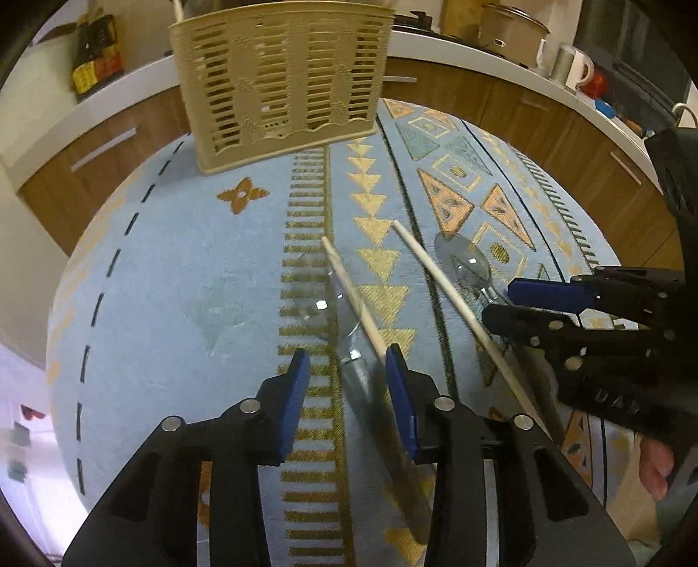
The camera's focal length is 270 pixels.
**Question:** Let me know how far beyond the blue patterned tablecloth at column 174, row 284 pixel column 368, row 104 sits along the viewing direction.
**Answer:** Approximately 76 mm

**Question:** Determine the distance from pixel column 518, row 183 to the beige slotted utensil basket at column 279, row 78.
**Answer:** Approximately 264 mm

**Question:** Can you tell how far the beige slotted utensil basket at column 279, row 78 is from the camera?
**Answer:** Approximately 159 mm

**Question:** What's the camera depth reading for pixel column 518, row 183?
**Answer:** Approximately 242 mm

